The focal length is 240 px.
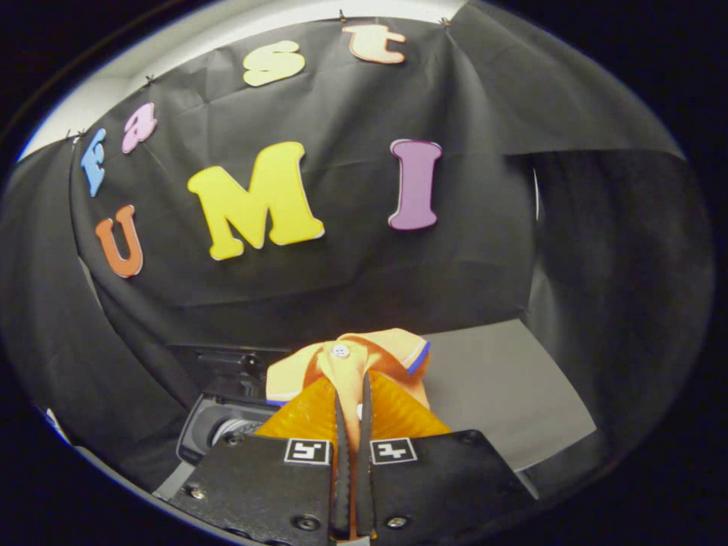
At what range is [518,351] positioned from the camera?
0.944 feet

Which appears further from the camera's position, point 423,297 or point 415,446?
point 423,297

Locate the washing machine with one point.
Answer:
(220, 428)

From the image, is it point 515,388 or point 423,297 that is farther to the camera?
point 423,297

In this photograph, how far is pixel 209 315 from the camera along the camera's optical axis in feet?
2.409

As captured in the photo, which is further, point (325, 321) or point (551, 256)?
point (325, 321)

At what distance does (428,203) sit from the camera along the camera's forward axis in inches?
24.57

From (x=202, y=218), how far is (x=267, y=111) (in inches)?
16.02

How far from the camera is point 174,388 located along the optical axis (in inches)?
33.84

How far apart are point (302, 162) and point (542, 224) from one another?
672 mm

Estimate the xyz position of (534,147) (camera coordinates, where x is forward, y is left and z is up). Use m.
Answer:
(0.373, -0.390, 0.327)

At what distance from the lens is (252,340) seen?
78.7cm

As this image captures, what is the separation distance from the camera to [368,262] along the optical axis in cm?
69.9

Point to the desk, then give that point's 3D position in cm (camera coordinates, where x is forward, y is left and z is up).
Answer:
(509,387), at (22.9, -18.1, -16.1)

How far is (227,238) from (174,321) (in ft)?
1.627

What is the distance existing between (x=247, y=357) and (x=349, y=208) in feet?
1.572

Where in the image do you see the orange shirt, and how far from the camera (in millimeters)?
[349, 371], 129 millimeters

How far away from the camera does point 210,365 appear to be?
0.436m

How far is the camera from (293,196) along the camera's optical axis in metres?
0.596

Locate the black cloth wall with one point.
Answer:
(334, 273)

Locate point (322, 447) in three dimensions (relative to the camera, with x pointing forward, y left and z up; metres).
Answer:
(0.060, 0.013, -0.067)
